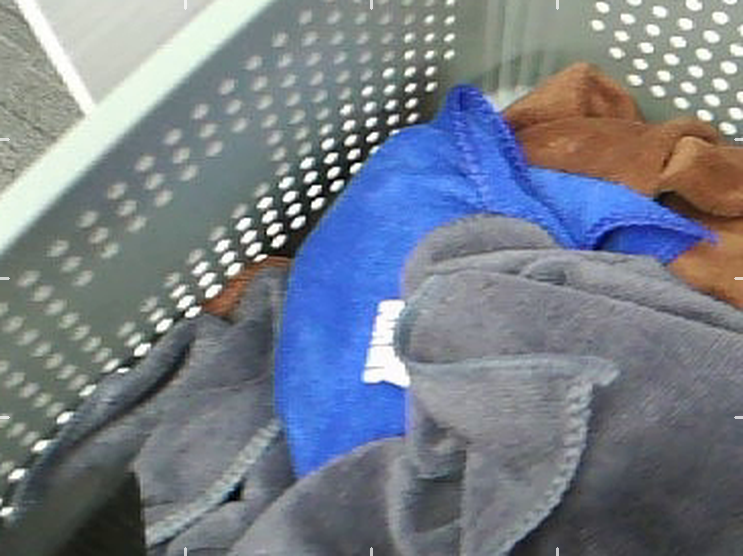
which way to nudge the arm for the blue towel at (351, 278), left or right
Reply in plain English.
For alignment with the blue towel at (351, 278), the direction of travel is left.

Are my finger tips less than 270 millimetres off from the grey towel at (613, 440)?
Yes.

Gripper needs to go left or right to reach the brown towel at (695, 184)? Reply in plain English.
Relative to the gripper, the brown towel at (695, 184) is on the right.

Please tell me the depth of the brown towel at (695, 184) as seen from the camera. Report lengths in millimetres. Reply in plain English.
The camera is separated from the brown towel at (695, 184) by 321 millimetres.

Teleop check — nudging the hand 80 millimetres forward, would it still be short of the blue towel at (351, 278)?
Yes.

